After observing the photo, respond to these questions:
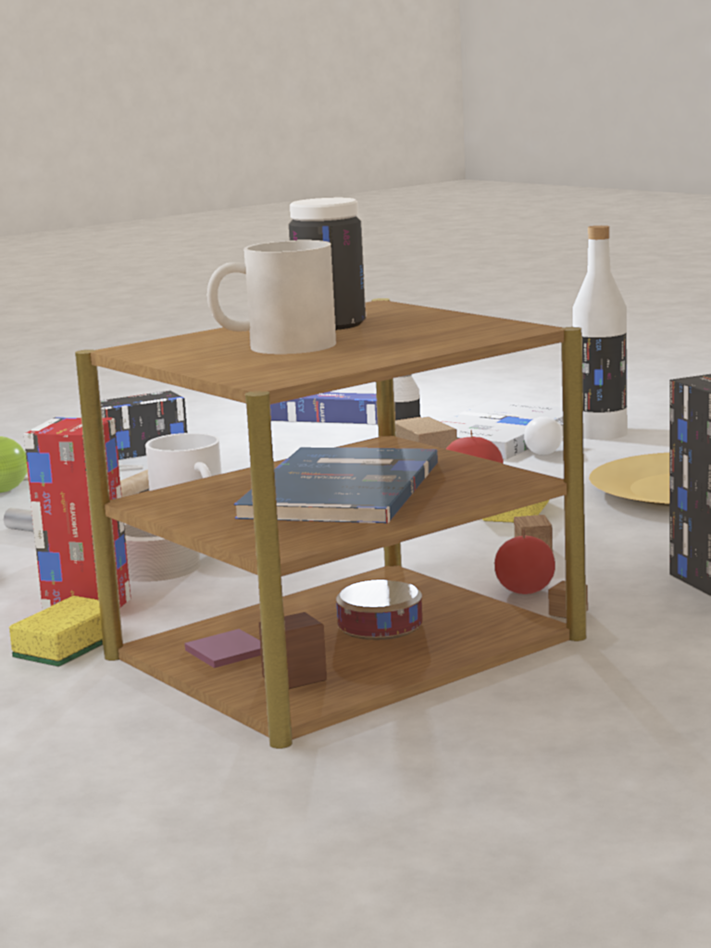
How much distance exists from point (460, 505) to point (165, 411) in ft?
3.204

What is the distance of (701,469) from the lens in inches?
67.30

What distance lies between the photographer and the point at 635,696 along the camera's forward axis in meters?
1.486

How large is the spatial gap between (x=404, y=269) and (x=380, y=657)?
8.686 feet

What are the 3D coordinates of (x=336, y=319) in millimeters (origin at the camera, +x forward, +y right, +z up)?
(1598, -18, 148)

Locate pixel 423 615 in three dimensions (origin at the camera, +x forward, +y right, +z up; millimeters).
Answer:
(1684, 69, -143)

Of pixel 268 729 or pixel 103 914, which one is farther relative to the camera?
pixel 268 729

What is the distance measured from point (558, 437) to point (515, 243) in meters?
2.299

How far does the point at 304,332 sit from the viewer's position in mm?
1499

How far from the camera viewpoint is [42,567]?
174.7 cm

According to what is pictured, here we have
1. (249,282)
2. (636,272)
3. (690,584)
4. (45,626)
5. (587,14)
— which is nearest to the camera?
(249,282)

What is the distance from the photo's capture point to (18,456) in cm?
224.7

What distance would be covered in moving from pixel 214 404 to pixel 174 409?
31.7cm

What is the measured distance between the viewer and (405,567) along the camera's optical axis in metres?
1.833

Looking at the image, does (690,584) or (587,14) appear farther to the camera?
(587,14)

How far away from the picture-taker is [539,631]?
162.2cm

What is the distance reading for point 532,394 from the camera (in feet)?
8.835
